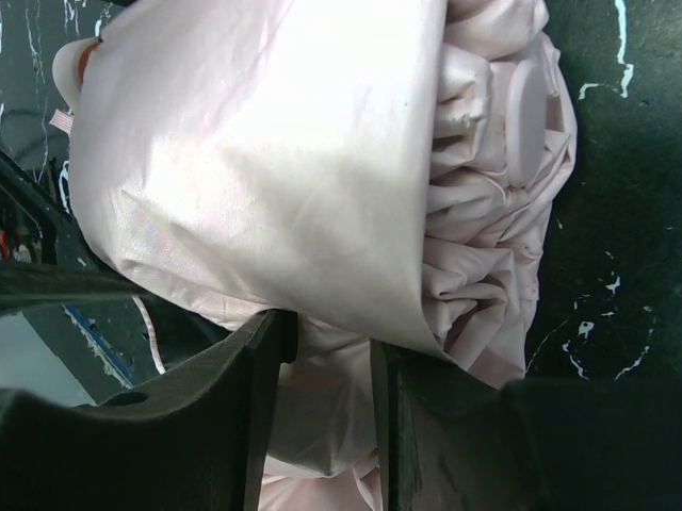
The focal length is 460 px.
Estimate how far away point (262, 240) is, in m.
0.091
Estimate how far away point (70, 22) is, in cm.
24.1
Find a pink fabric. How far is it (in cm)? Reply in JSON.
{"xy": [311, 178], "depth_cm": 8.2}
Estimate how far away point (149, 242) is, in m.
0.108
